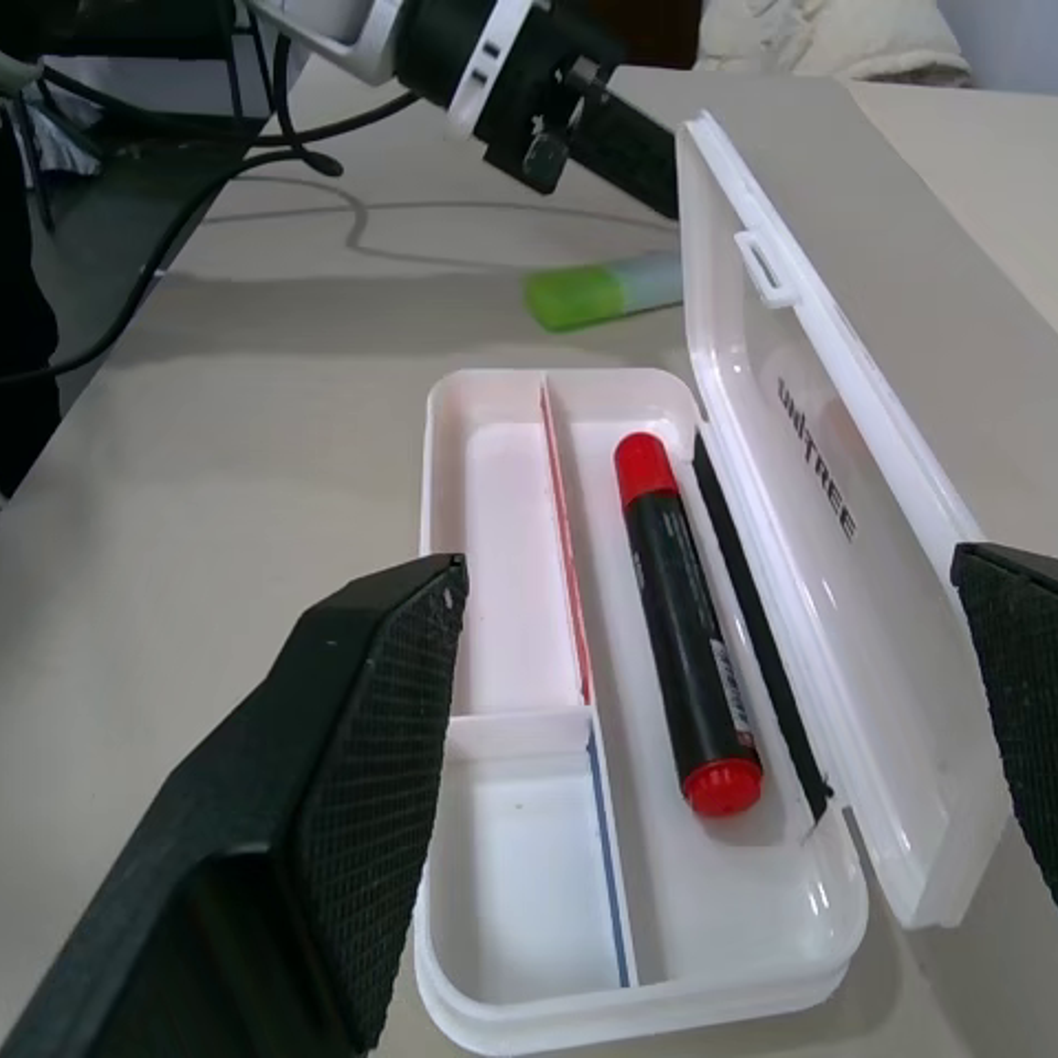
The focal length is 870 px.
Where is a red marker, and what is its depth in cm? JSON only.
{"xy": [710, 732], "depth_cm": 19.1}
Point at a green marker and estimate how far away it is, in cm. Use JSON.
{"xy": [569, 298], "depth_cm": 35.0}
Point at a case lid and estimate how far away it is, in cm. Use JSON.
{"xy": [854, 519], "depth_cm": 17.7}
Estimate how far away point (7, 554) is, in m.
0.236
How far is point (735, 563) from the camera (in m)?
0.241
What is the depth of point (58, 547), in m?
0.240
